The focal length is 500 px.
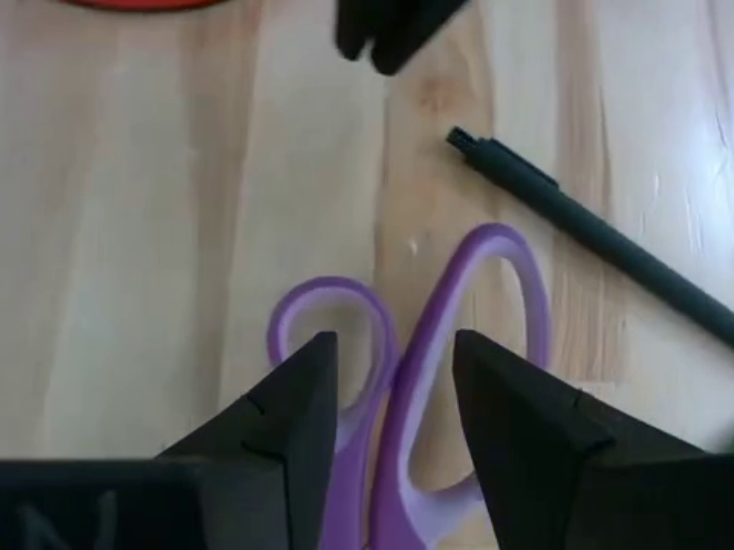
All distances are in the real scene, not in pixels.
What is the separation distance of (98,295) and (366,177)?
9.6 centimetres

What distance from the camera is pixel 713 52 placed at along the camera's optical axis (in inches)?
8.43

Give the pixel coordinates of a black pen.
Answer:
[607,243]

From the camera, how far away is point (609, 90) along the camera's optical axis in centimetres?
20.1

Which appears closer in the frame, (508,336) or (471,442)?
(471,442)

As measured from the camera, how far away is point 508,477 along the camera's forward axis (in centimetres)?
7.8

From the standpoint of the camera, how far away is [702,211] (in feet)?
0.630

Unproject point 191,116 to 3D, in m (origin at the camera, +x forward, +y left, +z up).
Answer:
(0.173, 0.062, 0.056)

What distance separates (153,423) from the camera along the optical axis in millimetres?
148

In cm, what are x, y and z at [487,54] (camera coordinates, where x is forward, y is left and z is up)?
(19.7, -4.8, 8.8)

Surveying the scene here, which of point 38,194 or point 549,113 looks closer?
point 38,194

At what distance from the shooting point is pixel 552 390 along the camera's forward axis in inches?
2.99

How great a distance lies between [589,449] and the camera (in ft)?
0.194

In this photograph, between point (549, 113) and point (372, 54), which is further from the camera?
point (549, 113)

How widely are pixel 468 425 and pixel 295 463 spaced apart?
4.4cm

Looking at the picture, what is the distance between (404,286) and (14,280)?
0.405 ft

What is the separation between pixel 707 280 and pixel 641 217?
3.3 cm

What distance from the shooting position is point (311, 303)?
157 mm
